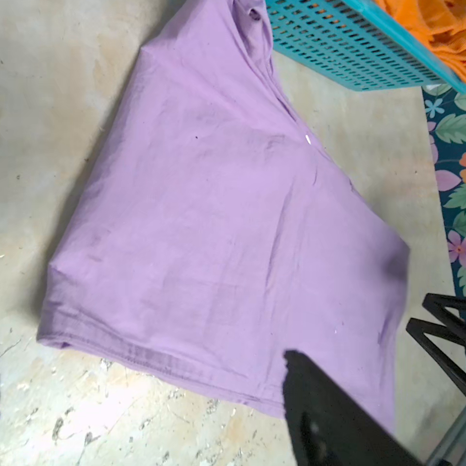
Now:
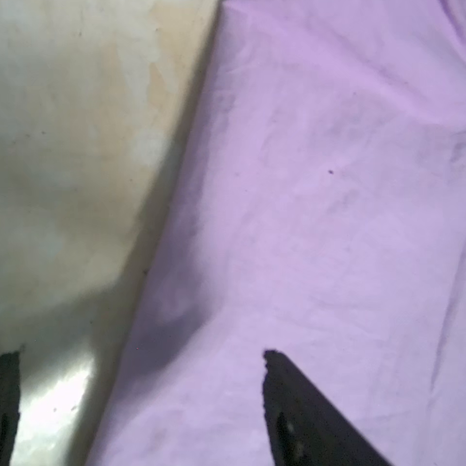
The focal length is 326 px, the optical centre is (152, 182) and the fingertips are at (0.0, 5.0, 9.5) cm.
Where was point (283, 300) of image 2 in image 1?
[169, 197]
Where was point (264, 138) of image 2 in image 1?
[159, 111]
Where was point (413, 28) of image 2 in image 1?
[232, 73]
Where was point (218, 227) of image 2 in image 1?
[134, 143]
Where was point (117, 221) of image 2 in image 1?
[73, 128]
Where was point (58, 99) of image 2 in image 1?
[49, 64]
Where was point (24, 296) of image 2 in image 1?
[22, 150]
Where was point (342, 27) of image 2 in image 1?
[197, 66]
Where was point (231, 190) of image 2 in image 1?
[140, 128]
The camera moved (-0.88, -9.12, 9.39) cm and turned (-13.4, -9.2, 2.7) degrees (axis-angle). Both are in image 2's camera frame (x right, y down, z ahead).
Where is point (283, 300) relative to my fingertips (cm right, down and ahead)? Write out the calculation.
In image 1: (169, 197)
Lens distortion: small
With the camera's turn undone = (169, 197) rotated by (13.4, 9.2, -2.7) degrees = (222, 117)
Parallax in y = 117 − 300 = -183 px
Pixels from centre = 117 − 182 = -65 px
Depth = (focal length × move down − pixels from centre × move ahead) / parallax = (326 × (-9.12) − (-65) × 9.39) / (-183) = (-2973.12 − (-610.35)) / (-183) = -2362.77 / (-183) = 12.9 cm
Right of the camera ≈ 5.2 cm
Down from the camera ≈ 4.4 cm
From the fingertips = (right, down, depth) − fingertips = (5.2, 4.4, 12.9) − (0.0, 5.0, 9.5) = (5.2, -0.6, 3.4) cm
Between the fingers? no
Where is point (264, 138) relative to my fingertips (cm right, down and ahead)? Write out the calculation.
In image 1: (159, 111)
Lens distortion: small
With the camera's turn undone = (159, 111) rotated by (13.4, 9.2, -2.7) degrees = (209, 21)
Parallax in y = 21 − 138 = -117 px
Pixels from centre = 21 − 182 = -161 px
Depth = (focal length × move down − pixels from centre × move ahead) / parallax = (326 × (-9.12) − (-161) × 9.39) / (-117) = (-2973.12 − (-1511.79)) / (-117) = -1461.33 / (-117) = 12.5 cm
Right of the camera = (x − centre x) × depth / focal length = (264 − 152) × 12.5 / 326 = 4.3 cm
Down from the camera = (y − centre y) × depth / focal length = (138 − 182) × 12.5 / 326 = -1.7 cm
From the fingertips = (right, down, depth) − fingertips = (4.3, -1.7, 12.5) − (0.0, 5.0, 9.5) = (4.3, -6.7, 3.0) cm
Between the fingers? no
